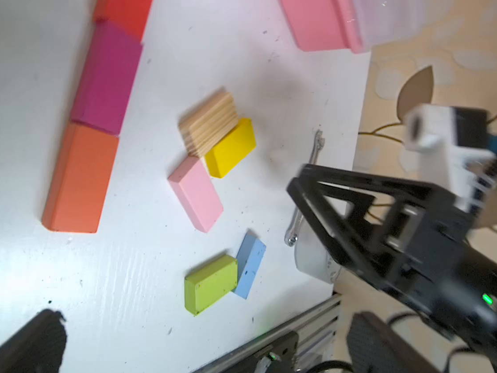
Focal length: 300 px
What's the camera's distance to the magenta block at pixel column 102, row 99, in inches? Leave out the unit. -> 7.1
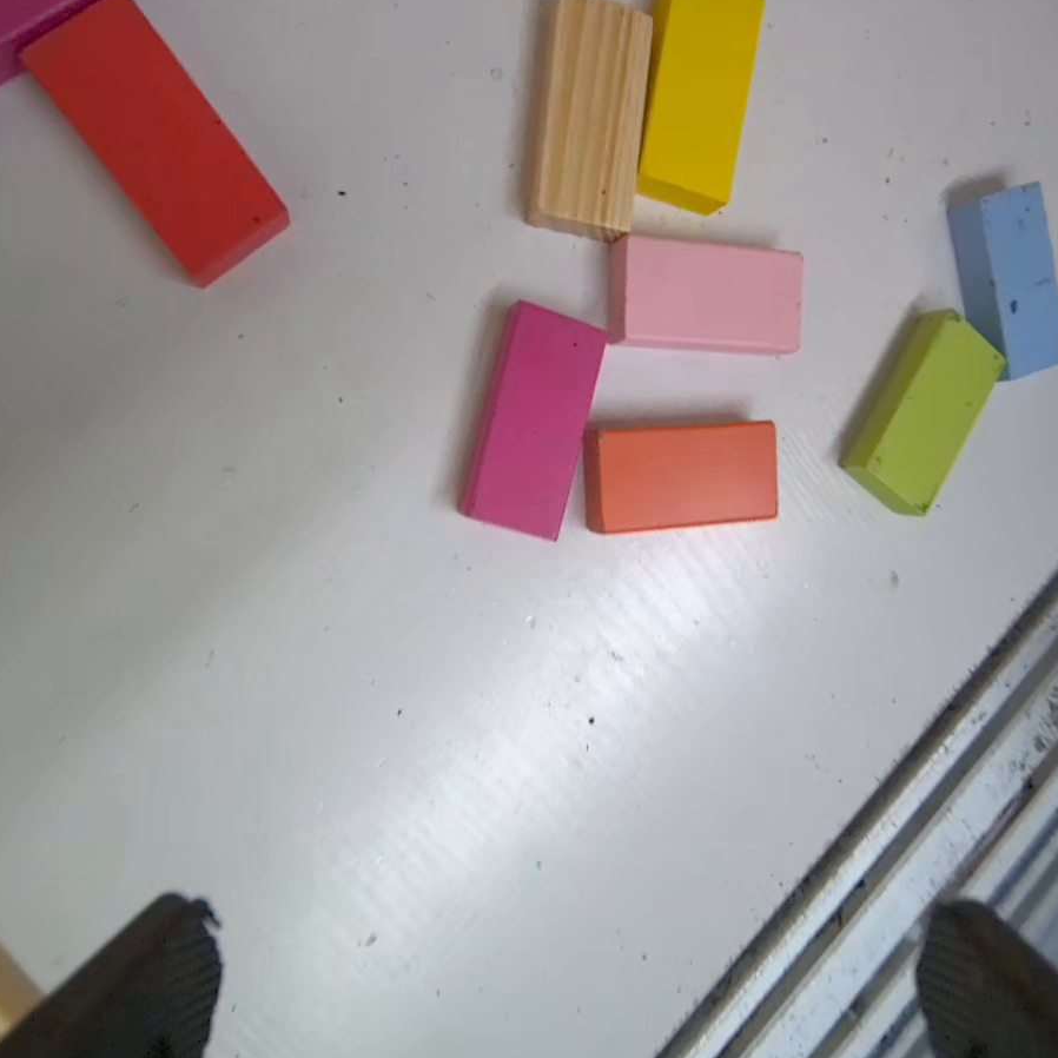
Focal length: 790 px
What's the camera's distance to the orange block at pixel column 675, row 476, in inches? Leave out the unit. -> 9.3
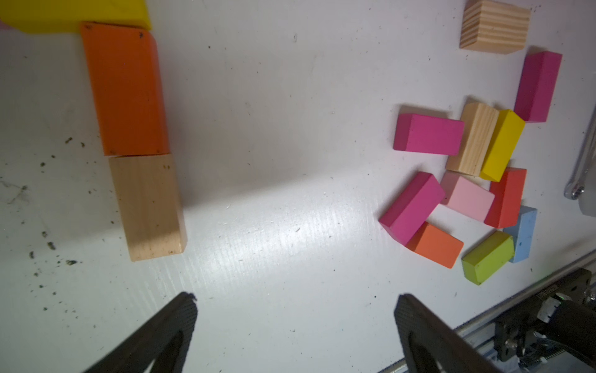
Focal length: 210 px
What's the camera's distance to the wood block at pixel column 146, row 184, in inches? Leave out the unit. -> 4.7
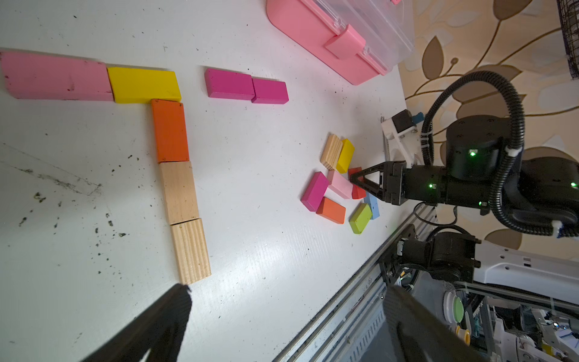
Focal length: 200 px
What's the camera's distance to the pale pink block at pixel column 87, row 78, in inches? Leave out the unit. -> 6.9
